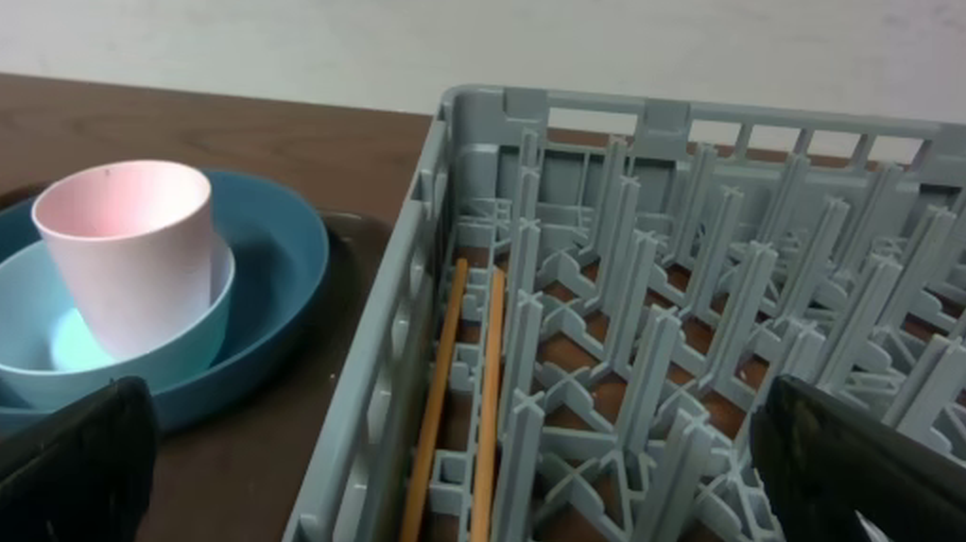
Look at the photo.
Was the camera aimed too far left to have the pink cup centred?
no

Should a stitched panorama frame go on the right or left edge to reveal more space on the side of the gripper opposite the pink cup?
right

